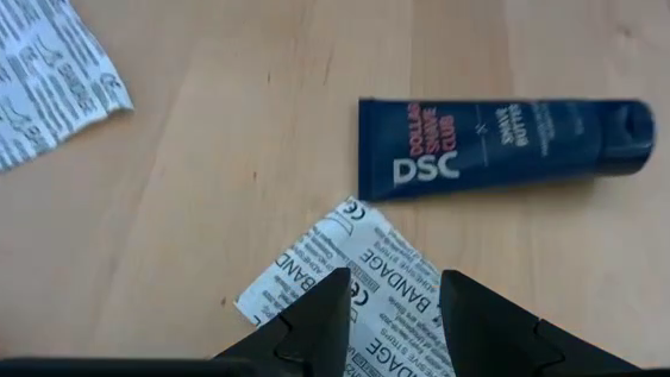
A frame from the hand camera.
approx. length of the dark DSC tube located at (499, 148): 10.3 centimeters
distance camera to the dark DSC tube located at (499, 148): 13.5 centimeters
